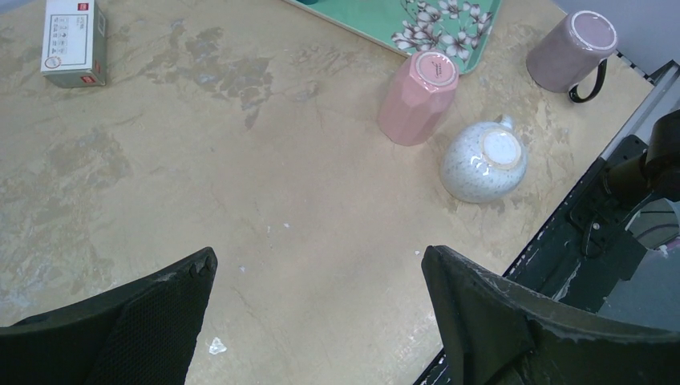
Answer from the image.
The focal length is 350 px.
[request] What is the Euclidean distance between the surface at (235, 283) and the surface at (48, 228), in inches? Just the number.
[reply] 8.5
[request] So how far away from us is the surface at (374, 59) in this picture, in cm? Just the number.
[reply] 51.7
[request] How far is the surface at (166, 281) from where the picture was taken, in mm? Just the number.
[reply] 106
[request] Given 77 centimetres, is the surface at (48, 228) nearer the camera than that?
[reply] Yep.
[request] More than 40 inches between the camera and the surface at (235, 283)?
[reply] Nope.
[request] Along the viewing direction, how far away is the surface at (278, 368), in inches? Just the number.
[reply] 14.5
